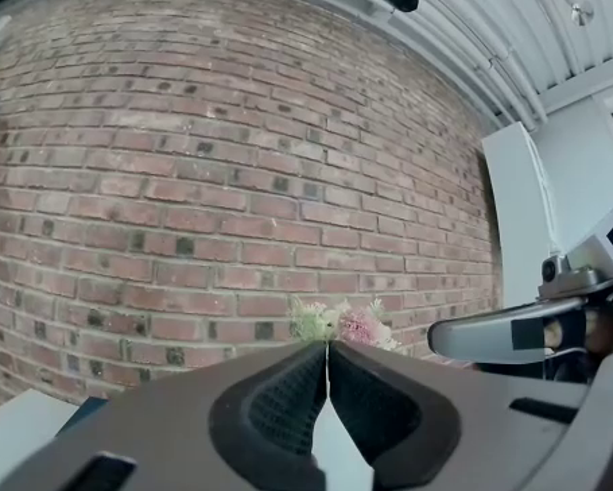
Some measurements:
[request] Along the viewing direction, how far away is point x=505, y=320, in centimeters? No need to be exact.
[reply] 8cm.
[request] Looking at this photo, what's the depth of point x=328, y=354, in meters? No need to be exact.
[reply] 0.10m.
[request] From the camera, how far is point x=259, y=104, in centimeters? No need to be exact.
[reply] 52cm.
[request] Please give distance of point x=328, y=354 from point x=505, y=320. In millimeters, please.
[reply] 107mm.
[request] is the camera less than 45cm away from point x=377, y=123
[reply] No.
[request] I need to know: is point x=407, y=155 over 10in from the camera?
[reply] Yes.
